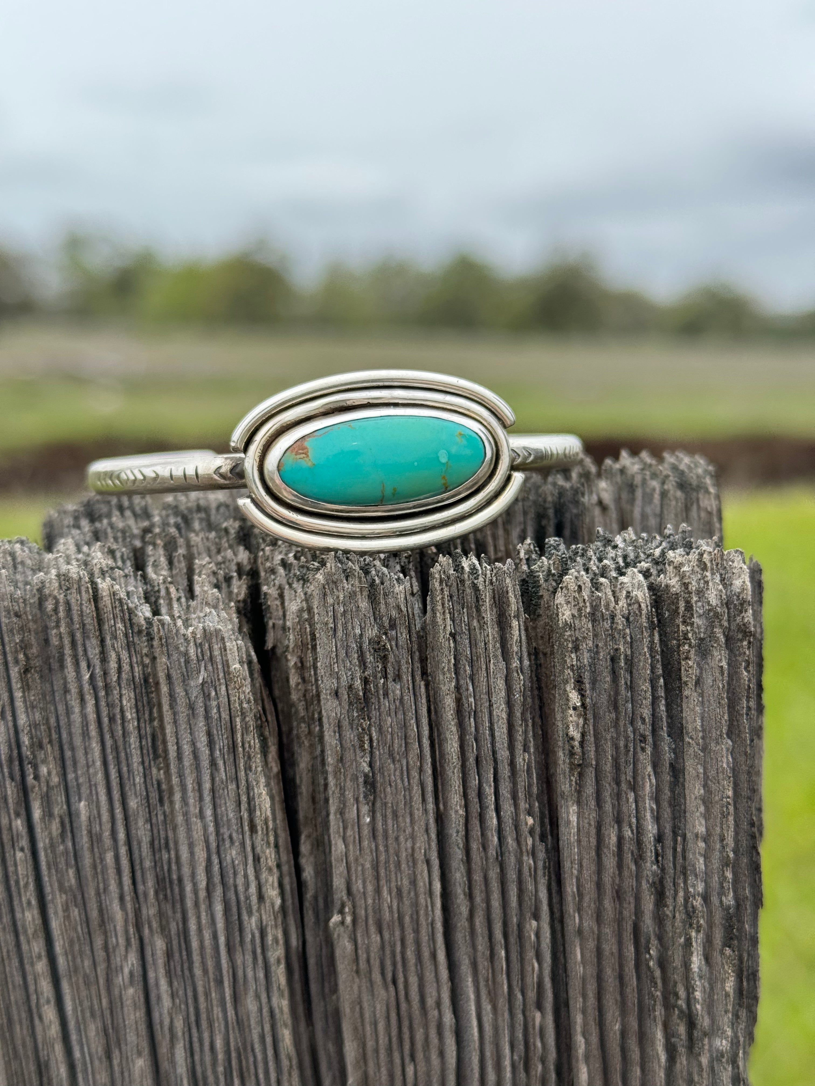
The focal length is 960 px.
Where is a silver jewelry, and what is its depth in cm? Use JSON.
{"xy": [362, 460], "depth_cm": 11.0}
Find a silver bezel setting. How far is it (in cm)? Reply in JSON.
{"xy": [374, 403], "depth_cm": 11.2}
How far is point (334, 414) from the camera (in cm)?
11.1
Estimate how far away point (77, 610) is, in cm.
9.3
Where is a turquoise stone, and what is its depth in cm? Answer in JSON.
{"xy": [382, 460], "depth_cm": 11.1}
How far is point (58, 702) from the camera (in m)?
0.09
